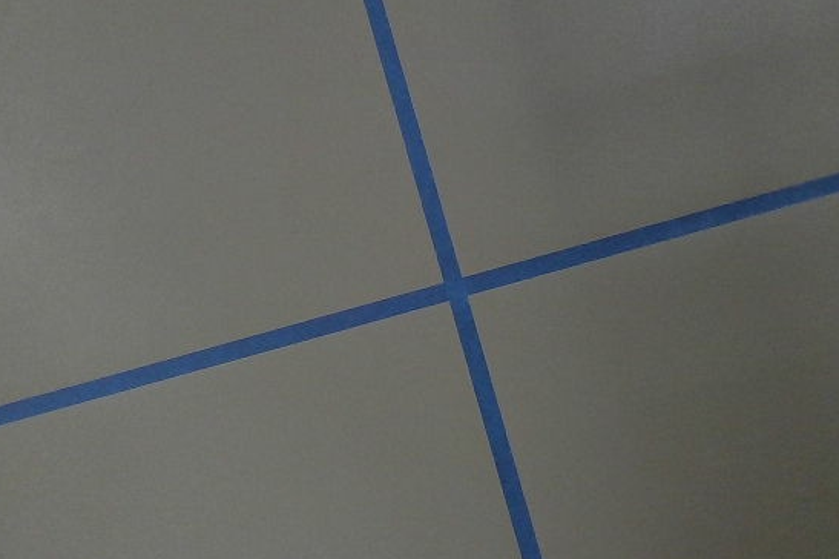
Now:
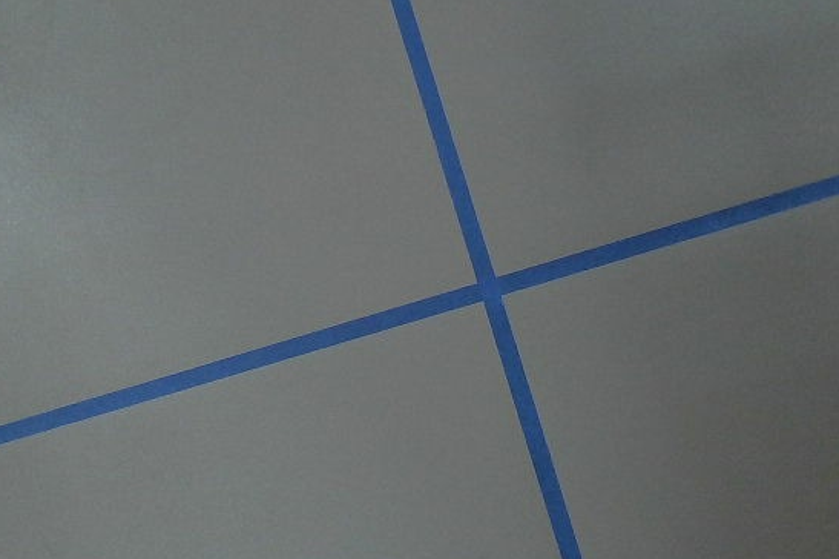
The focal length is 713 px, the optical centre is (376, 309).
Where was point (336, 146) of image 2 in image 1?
[303, 141]
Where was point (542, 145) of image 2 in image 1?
[510, 145]
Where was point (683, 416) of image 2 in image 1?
[644, 419]
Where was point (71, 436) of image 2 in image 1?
[20, 434]
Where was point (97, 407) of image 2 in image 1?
[48, 404]
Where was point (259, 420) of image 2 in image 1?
[218, 418]
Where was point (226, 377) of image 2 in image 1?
[184, 373]
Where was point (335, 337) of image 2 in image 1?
[297, 334]
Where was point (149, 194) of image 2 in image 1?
[108, 184]
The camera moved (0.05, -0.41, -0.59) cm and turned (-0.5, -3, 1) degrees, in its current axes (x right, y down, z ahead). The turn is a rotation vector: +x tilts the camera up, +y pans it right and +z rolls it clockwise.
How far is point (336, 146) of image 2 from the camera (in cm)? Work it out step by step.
Same point in image 1: (303, 141)
Lens distortion: small
Without the rotation = (303, 141) rotated by (0.5, 3, -1) degrees = (337, 136)
Parallax in y = 136 − 146 = -10 px
Pixels from centre = 136 − 309 = -173 px
Depth = (focal length × move down − pixels from centre × move ahead) / parallax = (713 × (-0.41) − (-173) × (-0.59)) / (-10) = (-292.33 − 102.07) / (-10) = -394.4 / (-10) = 39.4 cm
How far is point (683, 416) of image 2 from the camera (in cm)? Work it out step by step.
Same point in image 1: (644, 419)
Lens distortion: small
Without the rotation = (644, 419) rotated by (0.5, 3, -1) degrees = (689, 410)
Parallax in x = 689 − 683 = 6 px, too small to triangulate
Estimated depth ≈ 36.8 cm
